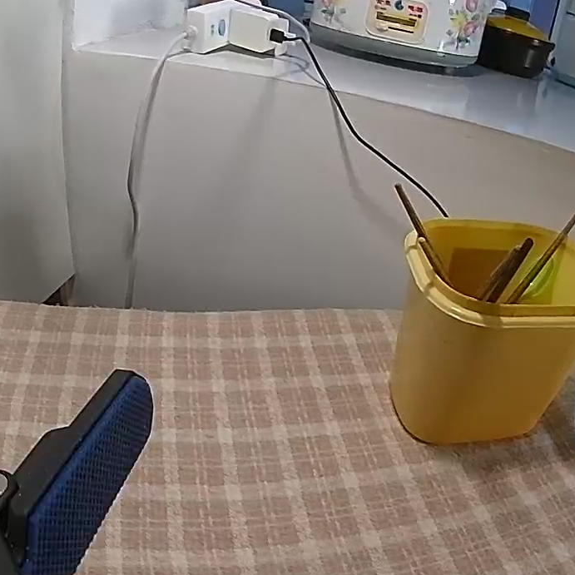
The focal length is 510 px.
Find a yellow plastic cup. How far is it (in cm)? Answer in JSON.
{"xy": [485, 357], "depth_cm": 30.7}
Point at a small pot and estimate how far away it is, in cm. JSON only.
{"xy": [514, 43], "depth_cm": 84.8}
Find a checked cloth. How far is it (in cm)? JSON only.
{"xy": [273, 497], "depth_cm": 30.0}
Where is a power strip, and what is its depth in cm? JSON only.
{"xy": [233, 27], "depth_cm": 55.3}
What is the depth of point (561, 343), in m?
0.314
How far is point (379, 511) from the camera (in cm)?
30.5
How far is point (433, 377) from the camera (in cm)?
33.1
